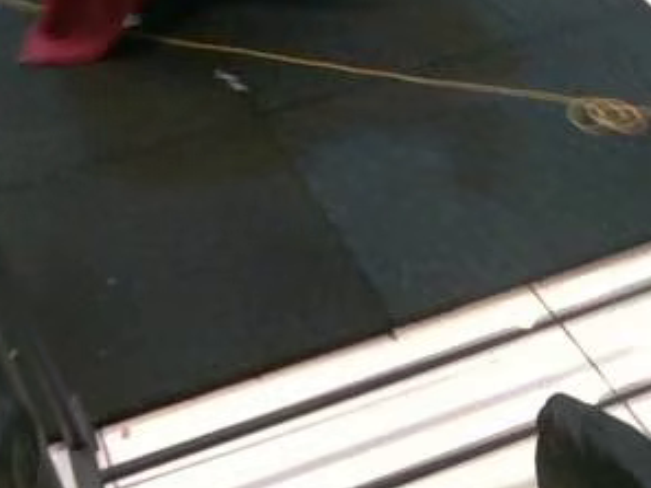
(1) Which one is closer to the lens, the spot at 20,471 or the spot at 248,370, in this image?
Solution: The spot at 20,471.
(2) Please report the distance between the lens and the spot at 323,355.
Solution: 101.7 cm.
(3) Could you tell me how far apart the spot at 397,298 and the spot at 557,340 really are?
Solution: 18.3 cm.
